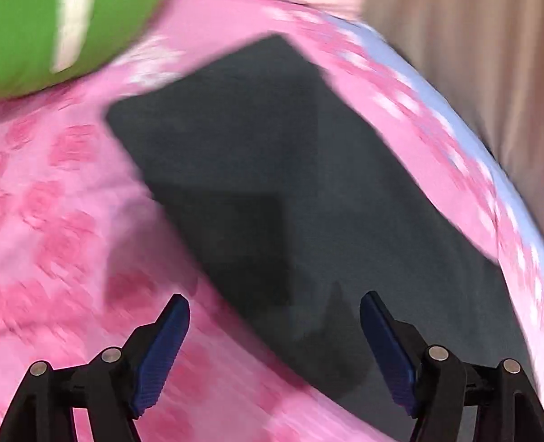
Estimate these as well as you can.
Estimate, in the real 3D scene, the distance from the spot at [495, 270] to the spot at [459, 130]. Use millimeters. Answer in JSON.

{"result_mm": 260}

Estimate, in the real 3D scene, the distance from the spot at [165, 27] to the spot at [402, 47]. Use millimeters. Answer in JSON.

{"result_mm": 415}

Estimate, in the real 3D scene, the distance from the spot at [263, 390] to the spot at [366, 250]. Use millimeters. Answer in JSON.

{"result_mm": 108}

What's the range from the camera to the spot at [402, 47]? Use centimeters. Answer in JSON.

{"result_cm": 40}

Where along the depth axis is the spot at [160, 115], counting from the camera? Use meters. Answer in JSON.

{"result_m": 0.17}

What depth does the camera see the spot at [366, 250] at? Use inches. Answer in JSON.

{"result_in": 7}

